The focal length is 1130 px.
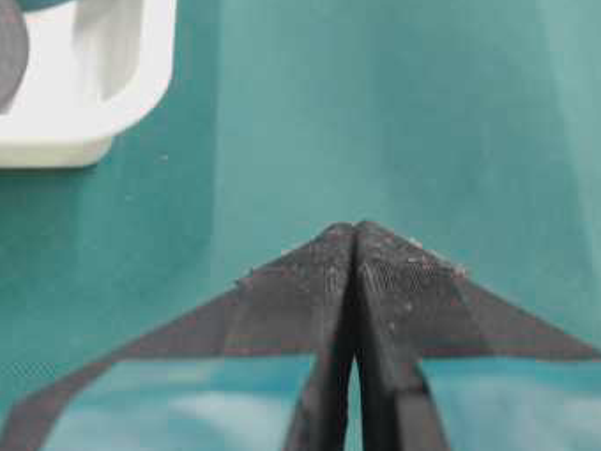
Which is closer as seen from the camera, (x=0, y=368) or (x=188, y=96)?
(x=0, y=368)

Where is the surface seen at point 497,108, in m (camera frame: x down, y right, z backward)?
(-0.041, 0.068, -0.390)

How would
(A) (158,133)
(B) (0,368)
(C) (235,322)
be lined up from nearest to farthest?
1. (C) (235,322)
2. (B) (0,368)
3. (A) (158,133)

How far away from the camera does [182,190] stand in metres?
0.357

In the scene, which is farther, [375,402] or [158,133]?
[158,133]

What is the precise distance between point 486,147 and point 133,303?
0.131 m

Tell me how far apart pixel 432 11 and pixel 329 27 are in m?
0.041

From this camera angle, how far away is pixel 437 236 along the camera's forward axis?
35.1 centimetres

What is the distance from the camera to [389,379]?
0.079m

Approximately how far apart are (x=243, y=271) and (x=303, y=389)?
0.864 feet

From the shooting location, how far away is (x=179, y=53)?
1.319 ft

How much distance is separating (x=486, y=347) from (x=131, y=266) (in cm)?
26.3

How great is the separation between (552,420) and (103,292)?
27.2cm

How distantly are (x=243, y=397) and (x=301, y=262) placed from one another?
0.036m

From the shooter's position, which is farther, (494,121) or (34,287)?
(494,121)

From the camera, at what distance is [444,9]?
42.4cm

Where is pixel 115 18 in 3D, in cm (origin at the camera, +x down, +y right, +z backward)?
(-7.5, -6.7, -40.8)

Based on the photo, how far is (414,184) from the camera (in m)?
0.364

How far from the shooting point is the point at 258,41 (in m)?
0.407

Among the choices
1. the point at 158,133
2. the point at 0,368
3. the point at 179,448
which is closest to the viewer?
the point at 179,448

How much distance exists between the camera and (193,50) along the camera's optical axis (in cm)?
40.2

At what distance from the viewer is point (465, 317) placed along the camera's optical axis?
0.294 feet

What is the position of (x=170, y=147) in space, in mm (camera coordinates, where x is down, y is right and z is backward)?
(-26, -43, -369)
